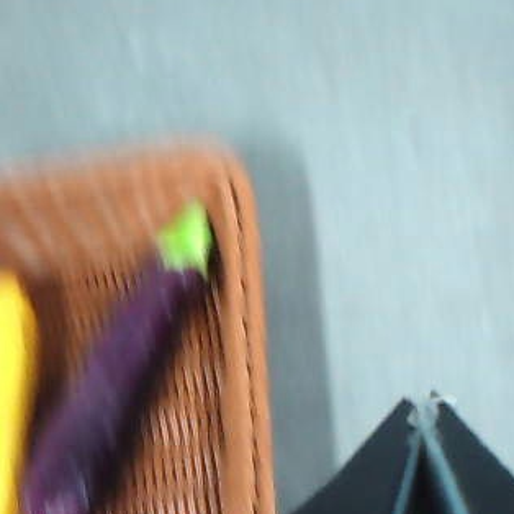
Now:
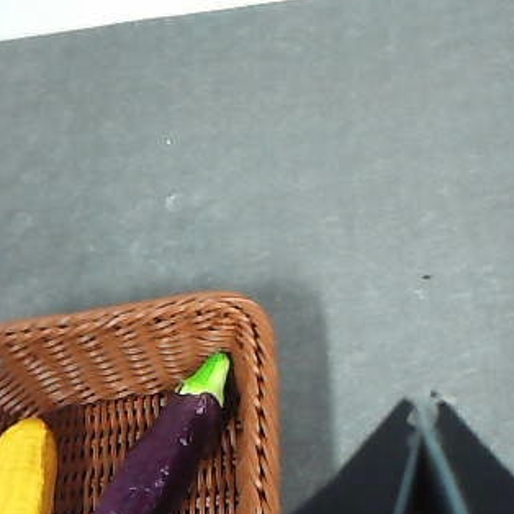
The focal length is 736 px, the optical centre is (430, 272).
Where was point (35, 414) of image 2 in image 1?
[11, 272]
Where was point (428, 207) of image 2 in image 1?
[416, 53]
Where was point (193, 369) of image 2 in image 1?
[173, 225]
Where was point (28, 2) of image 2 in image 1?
out of view
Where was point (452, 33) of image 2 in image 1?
out of view
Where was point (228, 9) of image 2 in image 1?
out of view
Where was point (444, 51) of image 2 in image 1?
out of view
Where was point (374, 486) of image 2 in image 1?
on the gripper
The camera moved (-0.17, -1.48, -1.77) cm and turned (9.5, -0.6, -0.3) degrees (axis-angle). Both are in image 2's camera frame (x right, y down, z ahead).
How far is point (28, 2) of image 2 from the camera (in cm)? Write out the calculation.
Match in image 1: out of view, so can't triangulate
Estimated depth ≈ 57.4 cm
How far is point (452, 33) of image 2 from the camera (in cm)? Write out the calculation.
Match in image 1: out of view, so can't triangulate
Estimated depth ≈ 59.2 cm
